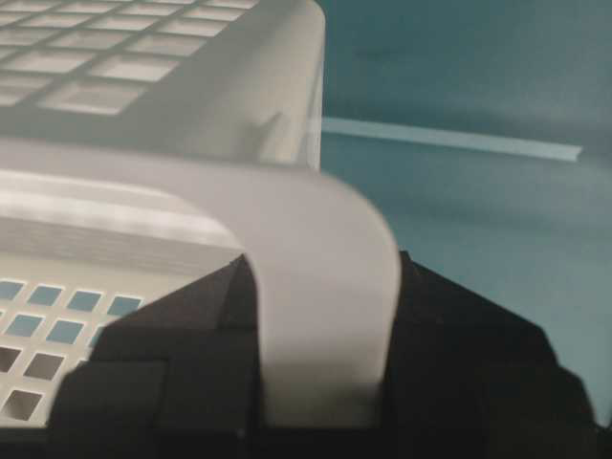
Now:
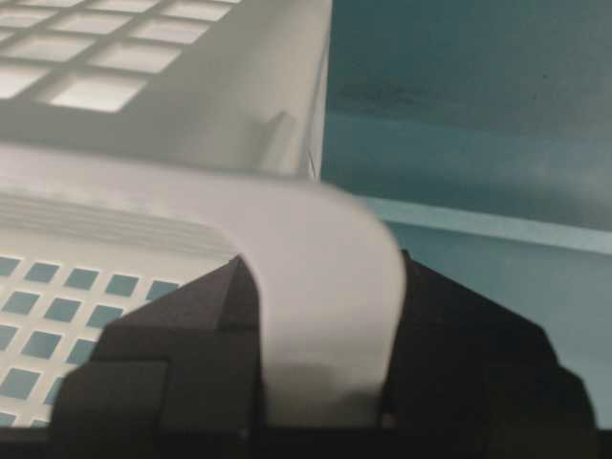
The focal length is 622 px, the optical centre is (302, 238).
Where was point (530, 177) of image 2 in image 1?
[459, 106]
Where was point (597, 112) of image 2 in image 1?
[494, 63]
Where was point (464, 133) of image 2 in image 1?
[419, 78]
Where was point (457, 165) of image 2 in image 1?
[416, 99]
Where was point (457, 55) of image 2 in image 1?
[412, 31]
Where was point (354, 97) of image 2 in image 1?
[353, 57]
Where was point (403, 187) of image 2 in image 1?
[384, 115]
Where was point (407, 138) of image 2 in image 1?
[385, 82]
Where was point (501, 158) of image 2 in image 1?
[441, 94]
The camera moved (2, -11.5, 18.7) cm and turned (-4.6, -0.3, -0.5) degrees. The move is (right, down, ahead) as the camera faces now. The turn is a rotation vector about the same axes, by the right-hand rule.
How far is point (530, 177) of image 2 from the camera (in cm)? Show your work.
Match in image 1: (459, 106)
Lens distortion: small
Corrected for the turn = (459, 106) rotated by (4.6, 0.3, 0.5) degrees = (467, 54)
Disparity in y = 54 − 177 = -123 px
Pixels from centre = 54 − 238 = -184 px
Depth = (focal length × move down − pixels from centre × move ahead) / disparity = (622 × (-11.5) − (-184) × 18.7) / (-123) = (-7153 − (-3440.8)) / (-123) = -3712.2 / (-123) = 30.2 cm
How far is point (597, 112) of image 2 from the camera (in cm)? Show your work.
Match in image 1: (494, 63)
Lens distortion: small
Corrected for the turn = (494, 63) rotated by (4.6, 0.3, 0.5) degrees = (504, 9)
Disparity in y = 9 − 112 = -103 px
Pixels from centre = 9 − 238 = -229 px
Depth = (focal length × move down − pixels from centre × move ahead) / disparity = (622 × (-11.5) − (-229) × 18.7) / (-103) = (-7153 − (-4282.3)) / (-103) = -2870.7 / (-103) = 27.9 cm
